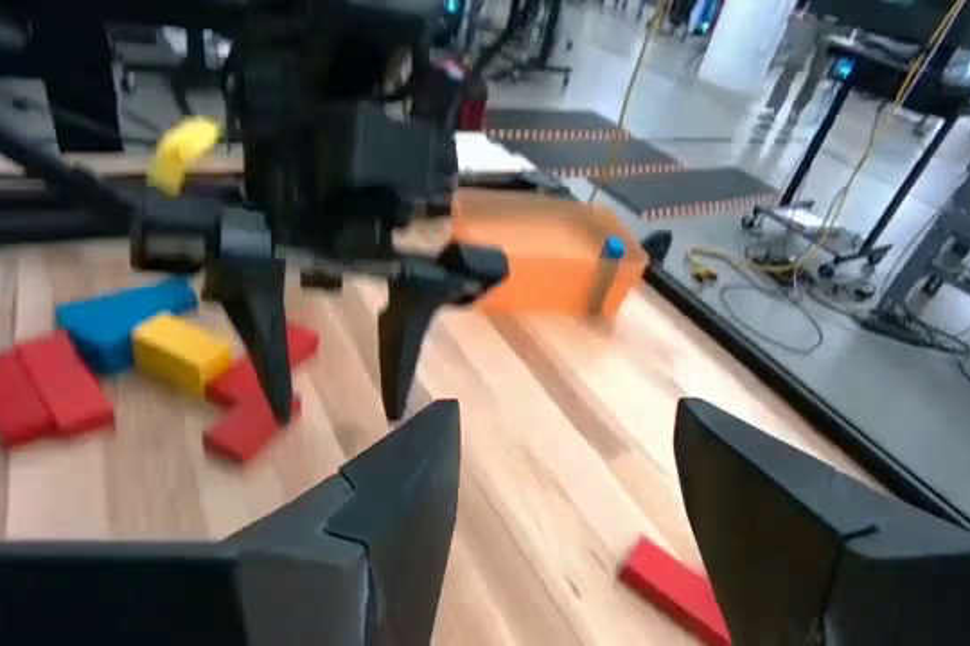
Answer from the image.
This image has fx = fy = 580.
When painting this scene from back to front, would the yellow tag at (x=191, y=137) be painted after the blue block at (x=99, y=320)?
=> yes
Would you be wrong to say the yellow tag at (x=191, y=137) is in neither the centre nor the right of the picture?
=> no
Counting everything to the gripper's left as seen by the camera, is the blue block at (x=99, y=320) one of the things counted?
=> yes
From the camera's view, the space between the red block at (x=674, y=589) and the blue block at (x=99, y=320) lies on which side of the red block at (x=674, y=589), right or left?
=> left
Moving straight at a fixed speed, which of the yellow tag at (x=191, y=137) or the red block at (x=674, y=589) would take the camera fewer seconds to touch?
=> the yellow tag
If the image were rotated 180 degrees, which side of the yellow tag at (x=191, y=137) would the red block at (x=674, y=589) be on, right or left?
=> left
